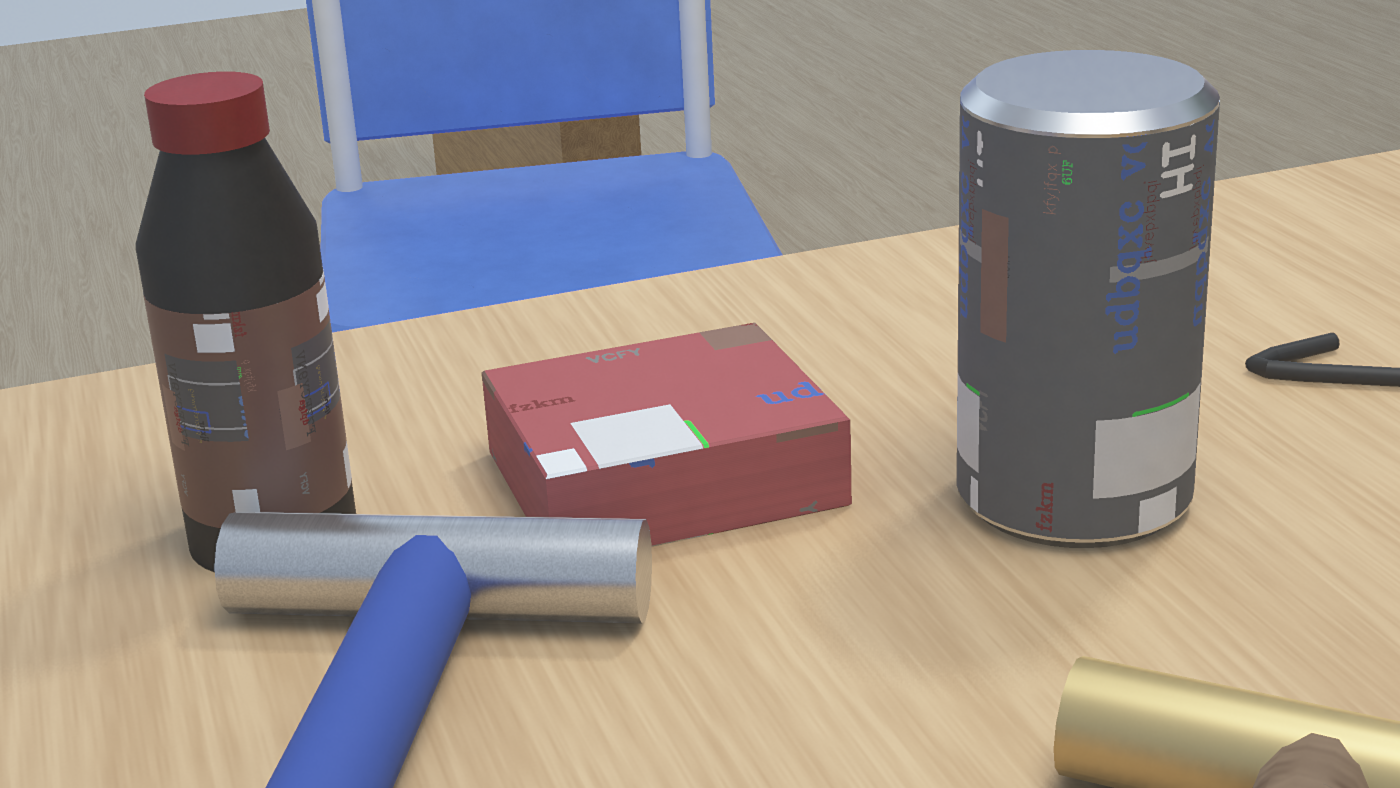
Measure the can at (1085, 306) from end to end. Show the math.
Real span ≈ 13.3 cm
Edge pixels: (1081, 547), (1091, 50)
Span in the image = sqrt((1091 - 1081)^2 + (547 - 50)^2) = 497 px
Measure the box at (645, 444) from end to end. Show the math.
Real span ≈ 10.2 cm
Edge pixels: (500, 470), (840, 410)
Span in the image = sqrt((840 - 500)^2 + (470 - 410)^2) = 345 px
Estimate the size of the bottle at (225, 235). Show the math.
Real span ≈ 11.8 cm
Edge pixels: (198, 73), (273, 512)
Span in the image = sqrt((273 - 198)^2 + (512 - 73)^2) = 445 px
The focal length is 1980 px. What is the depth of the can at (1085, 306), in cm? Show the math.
Distance from the camera = focal length * real span / span in the image = 1980 * 13.3 / 497 = 53.0 cm
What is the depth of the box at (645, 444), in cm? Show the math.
Distance from the camera = focal length * real span / span in the image = 1980 * 10.2 / 345 = 58.5 cm
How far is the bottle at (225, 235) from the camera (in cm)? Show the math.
Distance from the camera = focal length * real span / span in the image = 1980 * 11.8 / 445 = 52.5 cm
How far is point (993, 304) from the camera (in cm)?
51.7
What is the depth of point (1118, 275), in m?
0.500
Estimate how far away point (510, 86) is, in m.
2.108
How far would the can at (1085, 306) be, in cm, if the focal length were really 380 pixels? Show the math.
Distance from the camera = focal length * real span / span in the image = 380 * 13.3 / 497 = 10.2 cm
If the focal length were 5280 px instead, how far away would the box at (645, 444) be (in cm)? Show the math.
Distance from the camera = focal length * real span / span in the image = 5280 * 10.2 / 345 = 156.1 cm
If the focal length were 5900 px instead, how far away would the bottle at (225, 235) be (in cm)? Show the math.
Distance from the camera = focal length * real span / span in the image = 5900 * 11.8 / 445 = 156.4 cm
